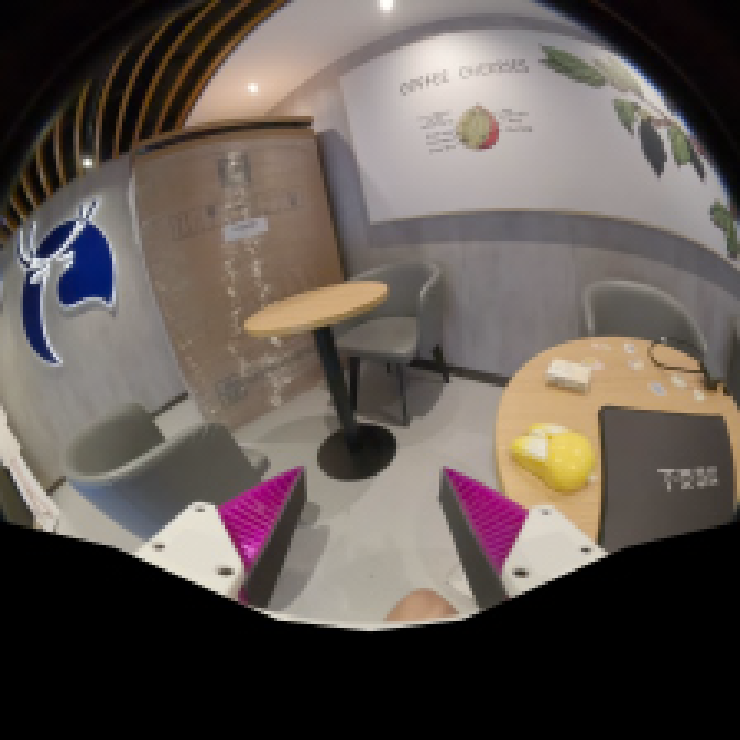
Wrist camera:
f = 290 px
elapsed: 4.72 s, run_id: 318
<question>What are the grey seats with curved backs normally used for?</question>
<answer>sitting on</answer>
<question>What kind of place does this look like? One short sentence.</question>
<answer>It looks like the seating area of a coffee shop.</answer>
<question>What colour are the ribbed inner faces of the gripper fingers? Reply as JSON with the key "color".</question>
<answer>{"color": "magenta"}</answer>
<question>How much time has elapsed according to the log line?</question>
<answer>4.72 s</answer>
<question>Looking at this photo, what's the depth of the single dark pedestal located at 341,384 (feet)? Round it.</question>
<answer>The depth is 4 ft.</answer>
